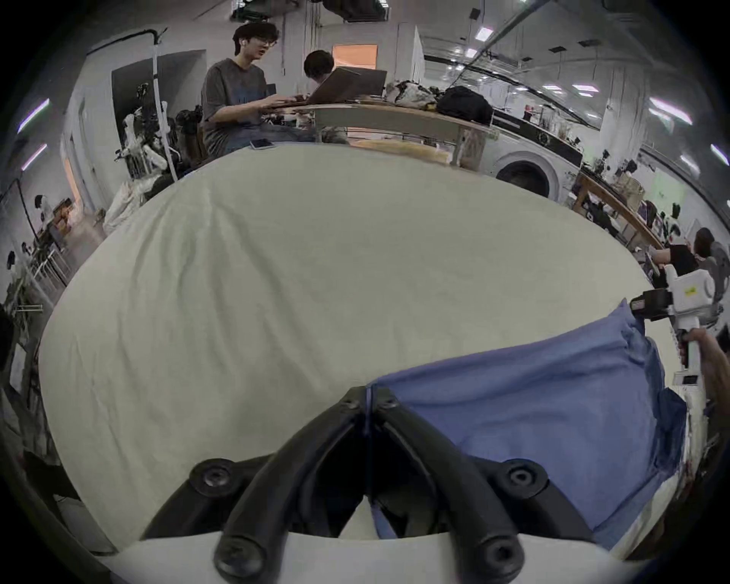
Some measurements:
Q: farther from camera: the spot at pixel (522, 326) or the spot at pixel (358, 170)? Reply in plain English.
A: Out of the spot at pixel (522, 326) and the spot at pixel (358, 170), the one further from the camera is the spot at pixel (358, 170).
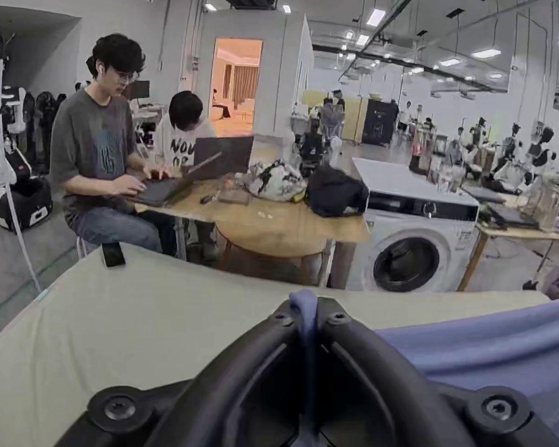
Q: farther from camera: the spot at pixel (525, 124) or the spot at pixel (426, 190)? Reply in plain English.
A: Out of the spot at pixel (525, 124) and the spot at pixel (426, 190), the one further from the camera is the spot at pixel (525, 124).
